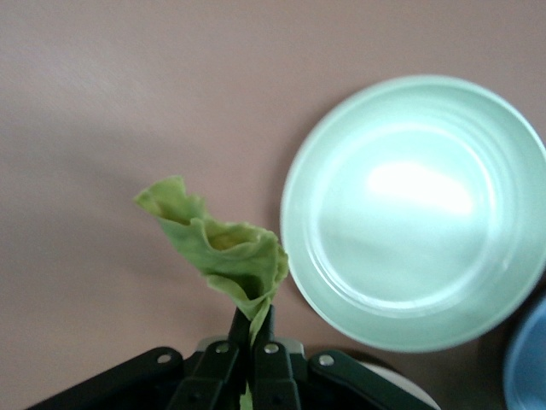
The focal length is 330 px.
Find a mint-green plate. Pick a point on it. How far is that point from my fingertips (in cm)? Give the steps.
Where the fingertips would meet: at (254, 333), depth ≈ 16.4 cm
Mint-green plate: at (414, 207), depth ≈ 25.1 cm
Forward = object depth - fingertip depth = 25.1 - 16.4 = 8.7 cm
Right of the fingertips ≈ 11.6 cm
Down from the fingertips ≈ -6.3 cm
Distance = √(forward² + right² + down²) = √(8.7² + 11.6² + (-6.3)²) = 15.8 cm
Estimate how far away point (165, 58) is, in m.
0.241
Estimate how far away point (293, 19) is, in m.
0.239
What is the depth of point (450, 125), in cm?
24.2
